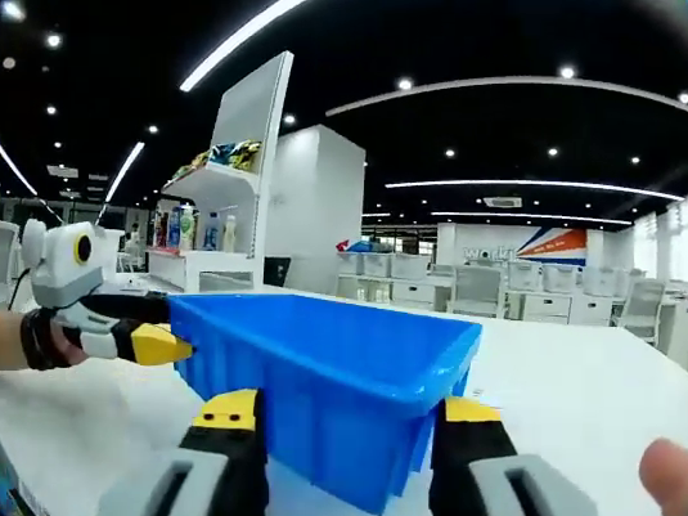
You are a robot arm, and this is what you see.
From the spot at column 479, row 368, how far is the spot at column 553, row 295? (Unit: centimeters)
189.3 cm.
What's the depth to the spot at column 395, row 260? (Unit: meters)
2.615 m.
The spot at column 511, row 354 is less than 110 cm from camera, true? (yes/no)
Yes.
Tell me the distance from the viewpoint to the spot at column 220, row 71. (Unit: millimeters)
2280 mm.
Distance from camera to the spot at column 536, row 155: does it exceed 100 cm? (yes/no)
Yes.
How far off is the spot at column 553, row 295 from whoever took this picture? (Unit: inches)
65.3 in.
